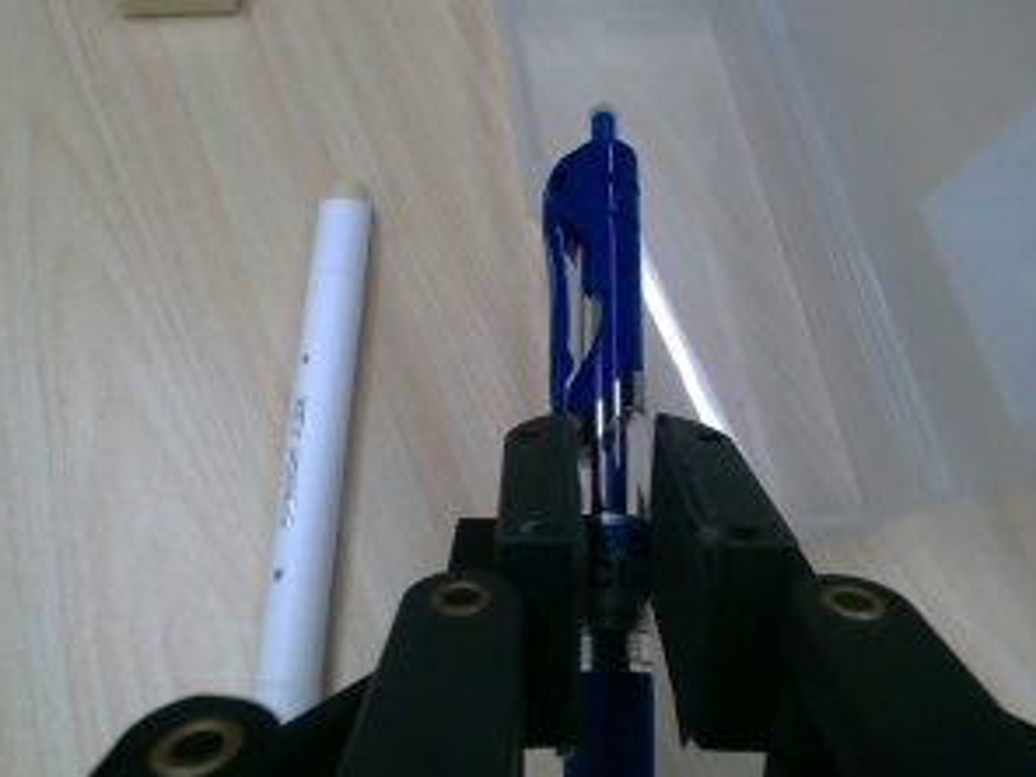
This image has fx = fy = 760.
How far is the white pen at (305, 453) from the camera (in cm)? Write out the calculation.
Real size ≈ 1.2 cm
Endpoints: (284, 451), (343, 459)
Apparent size = sqrt((343 - 284)^2 + (459 - 451)^2) = 60 px
Distance from the camera = focal length * real size / apparent size = 760 * 1.2 / 60 = 15.2 cm
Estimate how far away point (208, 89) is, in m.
0.208
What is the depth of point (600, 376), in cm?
10.1
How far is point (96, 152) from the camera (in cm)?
19.6
